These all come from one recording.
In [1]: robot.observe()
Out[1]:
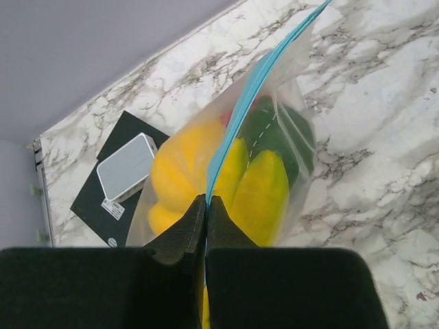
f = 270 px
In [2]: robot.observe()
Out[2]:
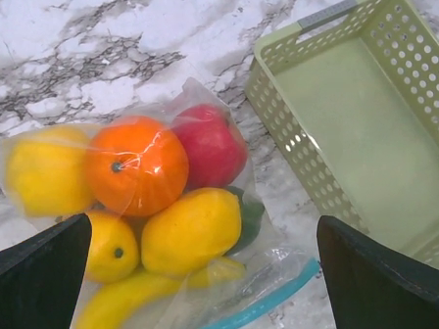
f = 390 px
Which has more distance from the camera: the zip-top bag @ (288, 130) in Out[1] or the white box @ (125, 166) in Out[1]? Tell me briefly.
I'd go with the white box.
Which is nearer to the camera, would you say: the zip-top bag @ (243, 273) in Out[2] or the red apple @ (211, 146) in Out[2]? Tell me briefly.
The red apple sits closer.
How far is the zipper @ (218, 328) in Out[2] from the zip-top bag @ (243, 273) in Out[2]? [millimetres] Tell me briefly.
It comes to 60 millimetres.
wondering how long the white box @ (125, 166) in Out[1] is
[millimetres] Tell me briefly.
Roughly 108 millimetres at its longest.
